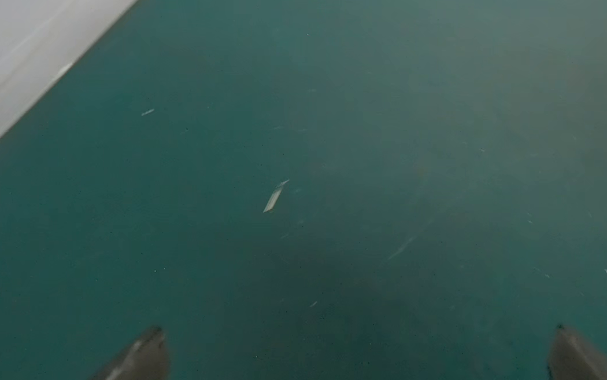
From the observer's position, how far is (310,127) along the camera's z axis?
0.764 feet

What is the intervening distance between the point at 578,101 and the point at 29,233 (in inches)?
12.57

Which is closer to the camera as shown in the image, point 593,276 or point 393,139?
point 593,276

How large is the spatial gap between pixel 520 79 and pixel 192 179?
21.6 cm

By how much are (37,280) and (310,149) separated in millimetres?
139

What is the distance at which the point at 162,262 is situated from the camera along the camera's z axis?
0.656ft

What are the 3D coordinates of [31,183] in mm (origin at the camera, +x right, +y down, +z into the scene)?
(-143, -6, 232)

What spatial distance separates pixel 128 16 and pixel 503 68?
0.28 meters

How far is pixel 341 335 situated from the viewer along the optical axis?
176 millimetres

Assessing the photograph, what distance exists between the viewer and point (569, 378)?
0.09 meters

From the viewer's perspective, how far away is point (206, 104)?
249 mm

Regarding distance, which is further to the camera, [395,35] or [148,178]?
[395,35]

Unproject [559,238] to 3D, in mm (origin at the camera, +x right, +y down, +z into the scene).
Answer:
(131, 23, 185)

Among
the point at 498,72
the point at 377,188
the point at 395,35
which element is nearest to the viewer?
the point at 377,188

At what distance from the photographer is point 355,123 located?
23.1 centimetres

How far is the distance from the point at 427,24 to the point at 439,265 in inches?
7.07

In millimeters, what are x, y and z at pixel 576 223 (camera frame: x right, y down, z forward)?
(142, 17, 188)

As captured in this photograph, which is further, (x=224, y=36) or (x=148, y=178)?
(x=224, y=36)

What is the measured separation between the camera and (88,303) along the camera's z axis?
19.4 cm

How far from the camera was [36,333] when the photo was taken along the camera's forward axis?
0.623ft

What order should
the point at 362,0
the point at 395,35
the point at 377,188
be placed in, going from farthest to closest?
the point at 362,0 > the point at 395,35 > the point at 377,188

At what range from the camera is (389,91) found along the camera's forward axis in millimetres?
242

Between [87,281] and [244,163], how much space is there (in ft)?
0.28
